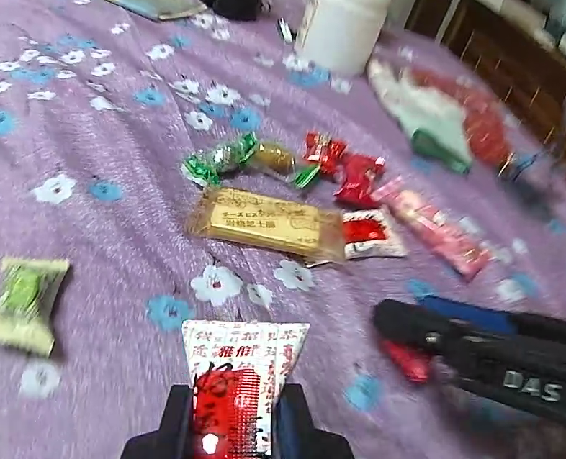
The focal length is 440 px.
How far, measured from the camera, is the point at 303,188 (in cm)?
30.8

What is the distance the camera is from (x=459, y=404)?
221 mm

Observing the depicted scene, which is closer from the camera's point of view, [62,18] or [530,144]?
[62,18]

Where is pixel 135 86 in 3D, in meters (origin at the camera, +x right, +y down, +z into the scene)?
(-0.117, -0.119, 0.335)

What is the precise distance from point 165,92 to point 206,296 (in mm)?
189

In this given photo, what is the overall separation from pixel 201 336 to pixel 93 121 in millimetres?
224

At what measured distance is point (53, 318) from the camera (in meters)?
0.186

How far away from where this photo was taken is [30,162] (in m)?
0.249

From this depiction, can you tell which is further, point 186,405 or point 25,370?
point 25,370

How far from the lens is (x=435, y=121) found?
412 millimetres

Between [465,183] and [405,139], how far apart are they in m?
0.071

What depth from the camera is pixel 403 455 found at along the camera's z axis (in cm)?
18.9

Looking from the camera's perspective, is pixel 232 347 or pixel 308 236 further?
pixel 308 236

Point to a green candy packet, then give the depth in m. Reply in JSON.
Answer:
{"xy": [22, 304], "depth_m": 0.164}

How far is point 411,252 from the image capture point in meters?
0.298

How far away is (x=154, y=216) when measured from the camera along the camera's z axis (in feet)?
0.805

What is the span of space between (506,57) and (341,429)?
1297 millimetres

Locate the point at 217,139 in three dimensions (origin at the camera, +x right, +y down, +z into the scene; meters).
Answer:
(-0.047, -0.066, 0.318)
